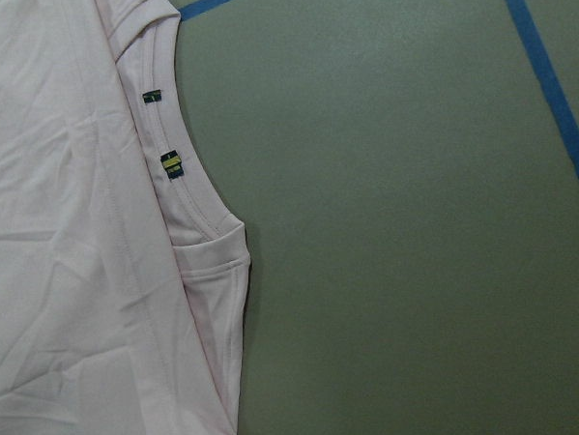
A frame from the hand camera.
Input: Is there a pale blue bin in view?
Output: no
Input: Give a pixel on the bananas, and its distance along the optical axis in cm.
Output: The camera can't see the bananas from here.
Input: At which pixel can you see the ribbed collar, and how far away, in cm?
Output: (181, 188), 28.9 cm
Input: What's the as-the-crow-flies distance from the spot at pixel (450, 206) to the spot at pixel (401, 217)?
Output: Looks like 2.8 cm.
